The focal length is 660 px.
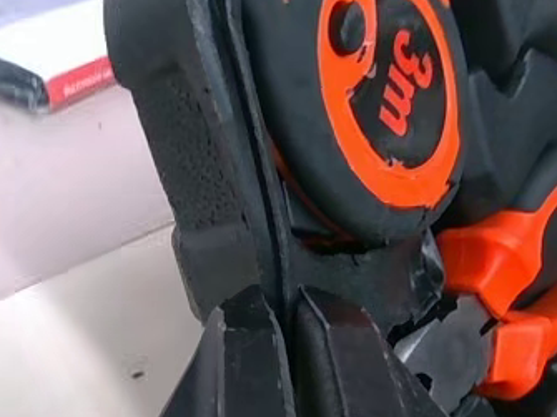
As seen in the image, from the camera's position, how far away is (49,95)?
324mm

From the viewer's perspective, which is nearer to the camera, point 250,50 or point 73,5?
point 250,50

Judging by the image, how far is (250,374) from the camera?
7.1 centimetres

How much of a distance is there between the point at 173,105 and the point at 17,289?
0.162 meters

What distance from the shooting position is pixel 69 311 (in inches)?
9.05

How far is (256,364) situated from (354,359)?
11 mm

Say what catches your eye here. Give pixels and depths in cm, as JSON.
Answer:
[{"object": "tape measure", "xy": [379, 83], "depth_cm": 11.5}]

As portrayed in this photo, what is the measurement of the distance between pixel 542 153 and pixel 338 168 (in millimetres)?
80

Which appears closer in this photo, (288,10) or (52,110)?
(288,10)

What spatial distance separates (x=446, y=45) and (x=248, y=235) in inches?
2.43

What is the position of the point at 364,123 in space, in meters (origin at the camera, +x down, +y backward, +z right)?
(-0.014, -0.111, 0.014)

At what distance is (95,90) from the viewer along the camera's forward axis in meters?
0.356

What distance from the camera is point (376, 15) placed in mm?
116

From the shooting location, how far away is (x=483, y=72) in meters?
0.147

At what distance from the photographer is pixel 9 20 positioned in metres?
0.376

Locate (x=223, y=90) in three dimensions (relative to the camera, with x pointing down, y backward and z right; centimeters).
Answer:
(-1.6, -9.4, -0.8)

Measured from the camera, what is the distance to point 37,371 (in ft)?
0.671

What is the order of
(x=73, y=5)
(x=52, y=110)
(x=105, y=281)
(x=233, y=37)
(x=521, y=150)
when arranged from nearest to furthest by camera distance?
(x=233, y=37) < (x=521, y=150) < (x=105, y=281) < (x=52, y=110) < (x=73, y=5)
